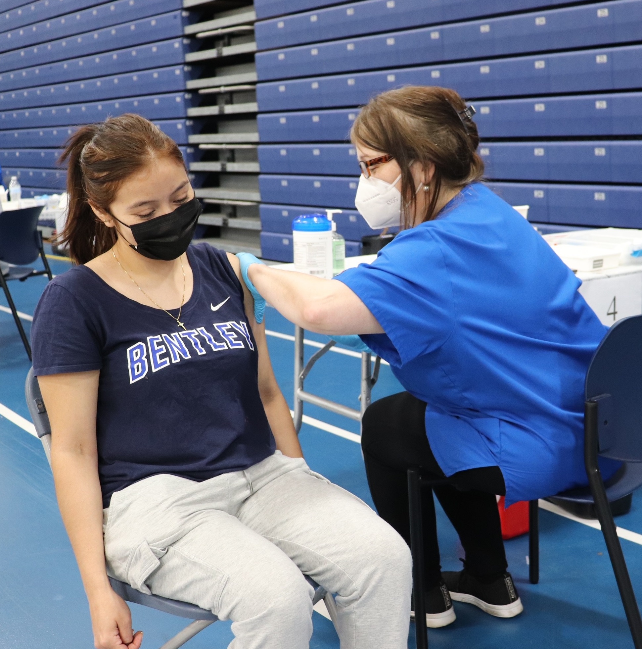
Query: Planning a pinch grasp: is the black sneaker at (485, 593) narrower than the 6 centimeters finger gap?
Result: no
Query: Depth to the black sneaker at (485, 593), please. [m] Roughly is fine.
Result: 2.17 meters or so.
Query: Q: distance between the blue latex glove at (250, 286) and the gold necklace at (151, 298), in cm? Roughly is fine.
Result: Close to 19 centimeters.
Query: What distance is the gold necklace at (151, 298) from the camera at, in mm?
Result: 1786 millimeters.
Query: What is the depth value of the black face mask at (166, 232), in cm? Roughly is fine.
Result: Looks like 178 centimeters.
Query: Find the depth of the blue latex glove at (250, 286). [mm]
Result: 1895 millimeters, roughly.
